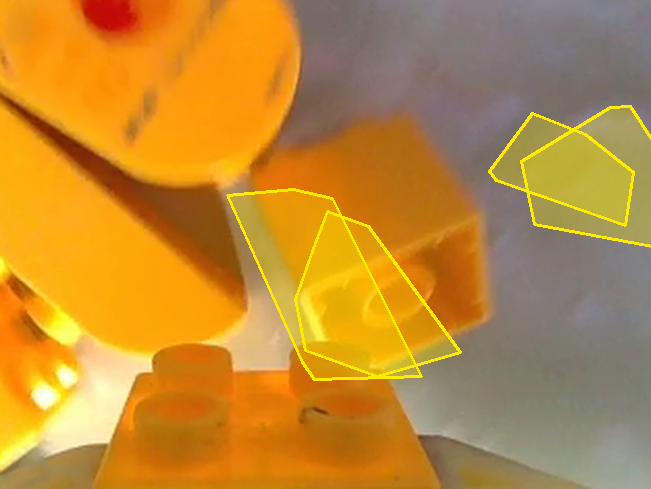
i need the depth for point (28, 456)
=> approx. 15.4 centimeters
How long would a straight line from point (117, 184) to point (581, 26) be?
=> approx. 9.7 centimeters
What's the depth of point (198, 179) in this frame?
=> approx. 12.7 centimeters
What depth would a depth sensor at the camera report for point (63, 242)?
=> approx. 12.5 centimeters
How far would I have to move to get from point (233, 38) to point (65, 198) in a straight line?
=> approx. 3.7 centimeters
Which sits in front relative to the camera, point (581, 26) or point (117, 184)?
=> point (117, 184)
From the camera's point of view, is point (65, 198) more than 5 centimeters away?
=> yep
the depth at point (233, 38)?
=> approx. 12.6 centimeters
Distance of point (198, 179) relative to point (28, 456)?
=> approx. 6.8 centimeters
